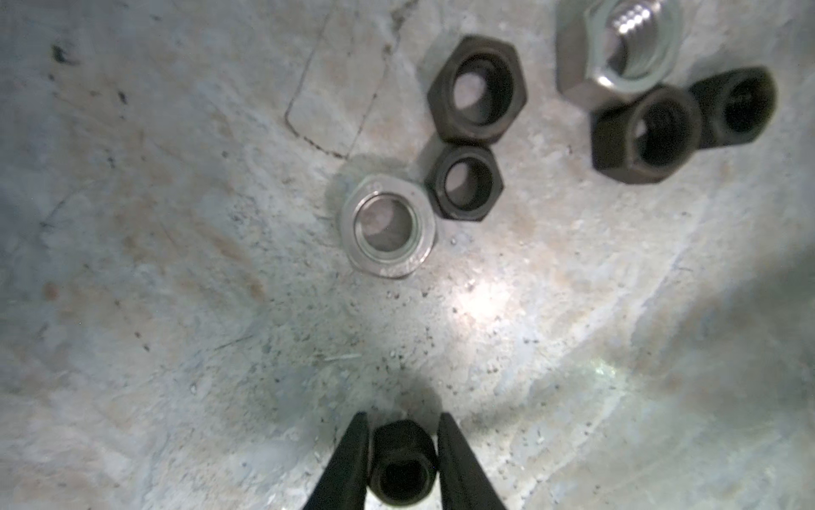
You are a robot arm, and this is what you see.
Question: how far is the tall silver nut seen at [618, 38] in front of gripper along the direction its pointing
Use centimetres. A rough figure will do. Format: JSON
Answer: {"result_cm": 3}

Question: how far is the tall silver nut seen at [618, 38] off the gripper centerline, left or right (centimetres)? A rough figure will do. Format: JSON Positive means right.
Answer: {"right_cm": 6}

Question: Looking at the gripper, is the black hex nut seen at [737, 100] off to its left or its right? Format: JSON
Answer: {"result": "right"}

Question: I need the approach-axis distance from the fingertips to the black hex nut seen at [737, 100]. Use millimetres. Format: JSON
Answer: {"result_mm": 25}

